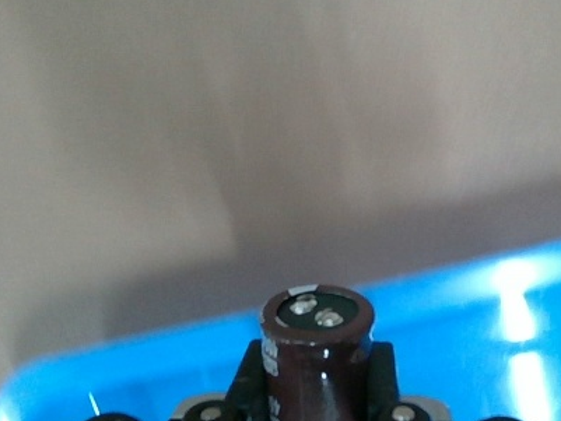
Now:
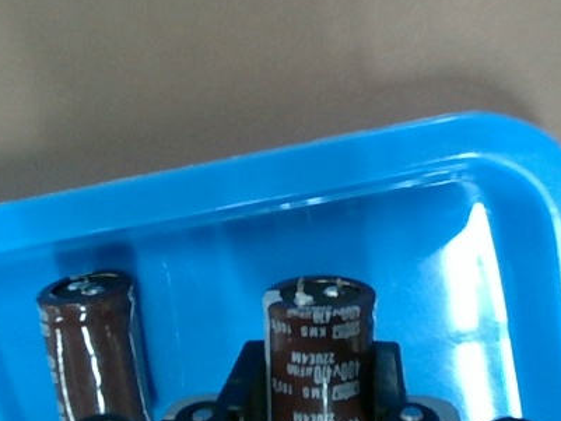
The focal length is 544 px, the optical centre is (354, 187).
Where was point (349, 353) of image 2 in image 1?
moved
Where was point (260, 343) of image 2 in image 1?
on the gripper
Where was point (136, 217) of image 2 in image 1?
hidden
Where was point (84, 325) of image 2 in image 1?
out of view
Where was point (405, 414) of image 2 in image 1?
on the gripper
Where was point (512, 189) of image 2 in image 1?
out of view
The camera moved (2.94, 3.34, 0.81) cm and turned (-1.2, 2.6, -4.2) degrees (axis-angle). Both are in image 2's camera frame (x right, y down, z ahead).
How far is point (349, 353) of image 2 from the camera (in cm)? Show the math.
Match in image 1: it moved, so can't triangulate
Depth: about 13.7 cm
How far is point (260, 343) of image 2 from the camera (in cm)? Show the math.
Match in image 1: it moves with the camera, so can't triangulate
Depth: about 16.1 cm
